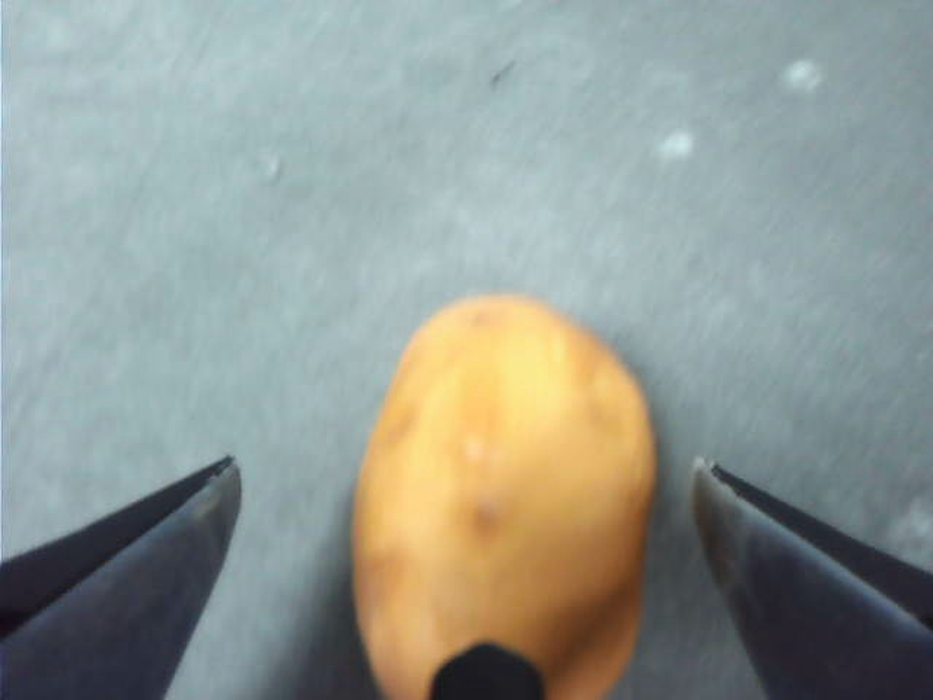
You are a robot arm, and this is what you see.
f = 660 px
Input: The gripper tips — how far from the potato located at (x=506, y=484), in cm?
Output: 2.3
